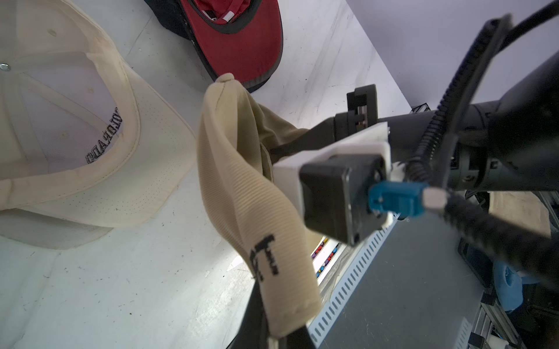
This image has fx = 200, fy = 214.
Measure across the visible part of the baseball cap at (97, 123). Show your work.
Physical size ≈ 20.5 cm
Opposite edges: (97, 24), (97, 226)
Size in the image = 226 − 24 = 202 px
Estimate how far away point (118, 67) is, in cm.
19.8
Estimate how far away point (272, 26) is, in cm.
35.0
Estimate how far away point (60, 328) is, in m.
0.237
